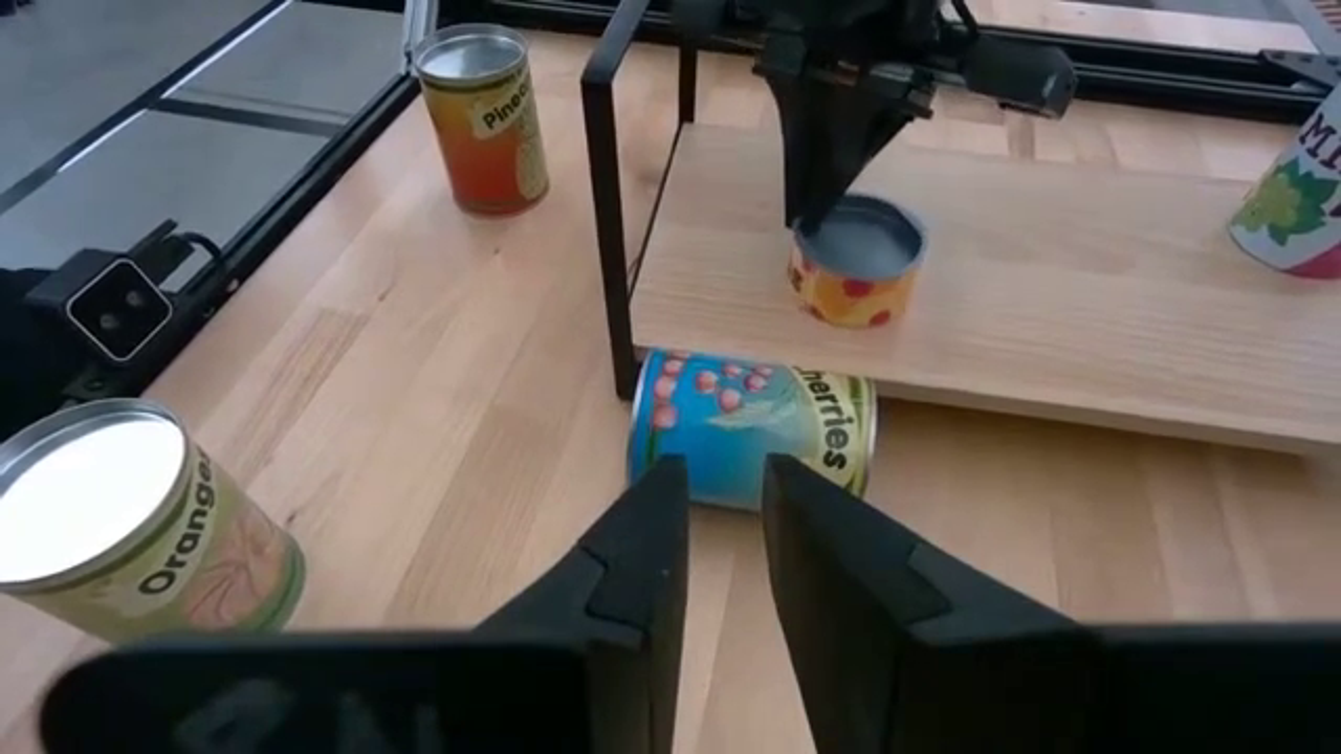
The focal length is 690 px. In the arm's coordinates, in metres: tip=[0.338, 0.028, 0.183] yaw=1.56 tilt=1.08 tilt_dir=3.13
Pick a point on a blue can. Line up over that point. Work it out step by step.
Blue can: at (753, 428)
Going straight down, the gripper lands: below the image
Gap right in the image ≈ 0.022 m
Gap up in the image ≈ 0.110 m
Image right, in the arm's axes = (cos(yaw), sin(yaw)) = (cos(1.56), sin(1.56)) = (0.011, 1.000)
Image up, in the arm's axes = (-sin(yaw), cos(yaw)) = (-1.000, 0.011)
Move = gap right × image right + gap up × image up = 0.022 × (0.011, 1.000) + 0.110 × (-1.000, 0.011) = (-0.110, 0.023) m
Target = tip + move = (0.338, 0.028) + (-0.110, 0.023) = (0.228, 0.051) m
Length of the move = √((-0.110)² + 0.023²) = 0.112 m
Lined up to begin with (within 0.02 m)? 0.112 ≥ 0.02, so no
